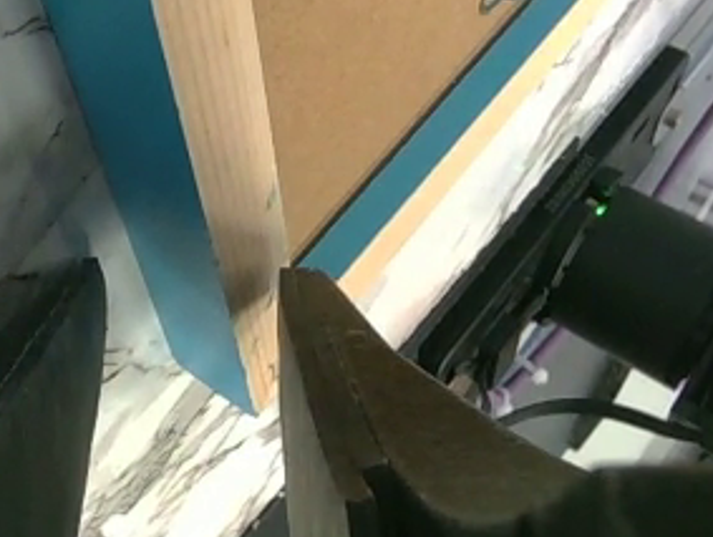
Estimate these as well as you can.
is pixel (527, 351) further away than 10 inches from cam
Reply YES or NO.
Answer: YES
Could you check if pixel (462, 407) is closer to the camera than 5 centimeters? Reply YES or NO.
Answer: NO
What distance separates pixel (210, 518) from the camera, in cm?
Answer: 25.2 centimeters
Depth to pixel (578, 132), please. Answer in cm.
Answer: 37.5 centimeters
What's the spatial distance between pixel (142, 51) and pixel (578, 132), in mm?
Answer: 292 millimeters
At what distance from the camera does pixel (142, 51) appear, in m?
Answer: 0.104 meters
